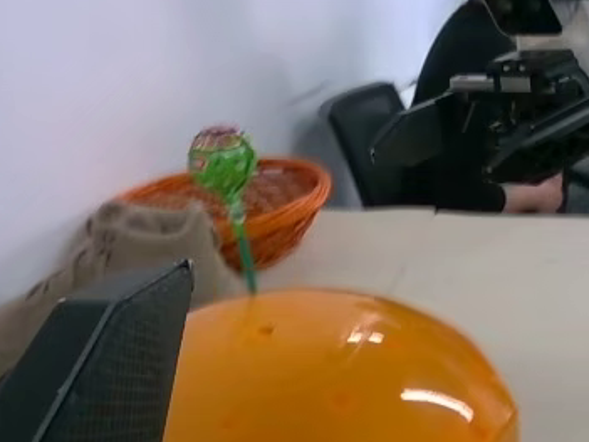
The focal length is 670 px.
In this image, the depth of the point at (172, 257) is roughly 24 in.
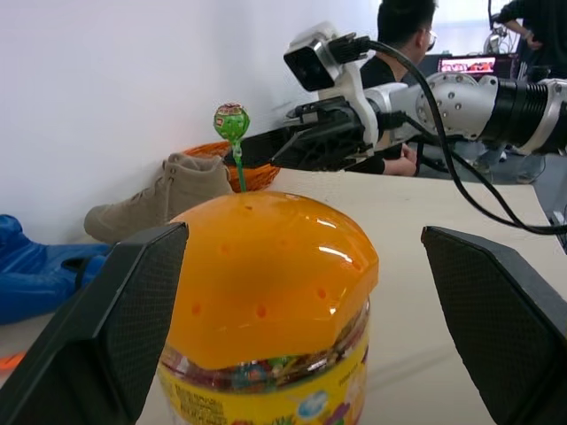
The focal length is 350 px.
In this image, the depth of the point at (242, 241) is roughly 7 in.
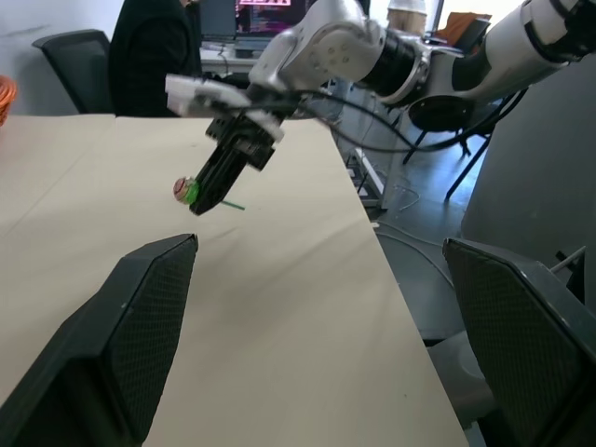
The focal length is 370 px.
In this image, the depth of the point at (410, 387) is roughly 10 in.
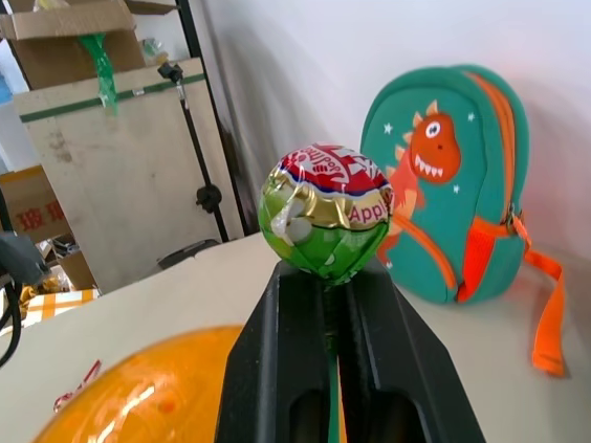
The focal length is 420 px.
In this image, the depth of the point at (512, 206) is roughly 17 in.
